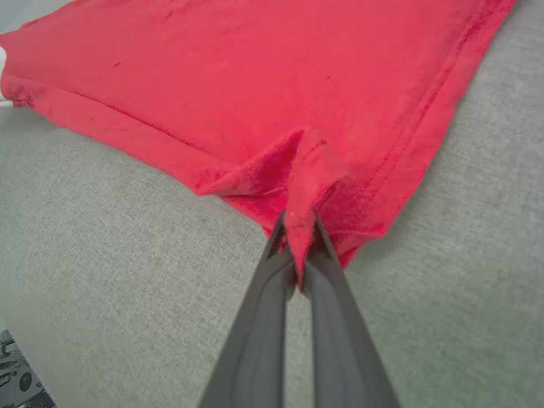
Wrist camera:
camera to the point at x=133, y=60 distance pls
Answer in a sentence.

The distance between the lens and the point at x=133, y=60 is 23.0 cm.

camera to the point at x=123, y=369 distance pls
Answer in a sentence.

The distance between the lens and the point at x=123, y=369 is 15.1 cm.

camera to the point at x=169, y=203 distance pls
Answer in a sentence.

The distance between the lens and the point at x=169, y=203 is 17.1 cm.

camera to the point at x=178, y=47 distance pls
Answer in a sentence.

The distance between the lens and the point at x=178, y=47 is 22.0 cm.

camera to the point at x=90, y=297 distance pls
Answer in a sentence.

The distance between the lens and the point at x=90, y=297 is 17.4 cm.

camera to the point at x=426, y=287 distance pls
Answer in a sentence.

The distance between the lens and the point at x=426, y=287 is 10.8 cm.

